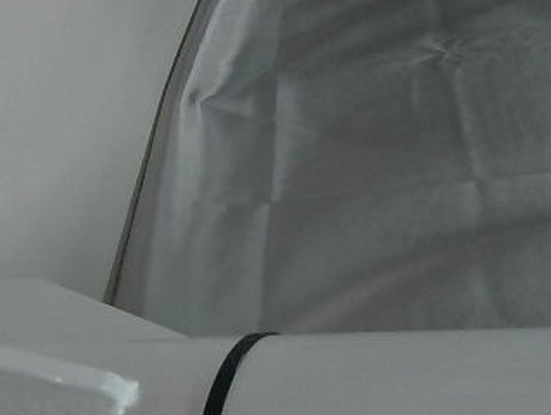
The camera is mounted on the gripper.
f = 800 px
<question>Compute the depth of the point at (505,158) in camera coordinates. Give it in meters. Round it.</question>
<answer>0.67m or so.</answer>
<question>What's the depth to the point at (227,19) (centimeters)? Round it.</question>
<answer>Roughly 89cm from the viewpoint.</answer>
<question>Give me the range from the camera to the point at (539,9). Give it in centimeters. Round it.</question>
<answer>80cm or so.</answer>
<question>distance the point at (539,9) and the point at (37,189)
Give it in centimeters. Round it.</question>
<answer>Roughly 53cm.</answer>
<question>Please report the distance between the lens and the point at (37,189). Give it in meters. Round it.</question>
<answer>Roughly 0.58m from the viewpoint.</answer>
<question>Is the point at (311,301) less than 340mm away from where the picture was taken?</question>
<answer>nope</answer>
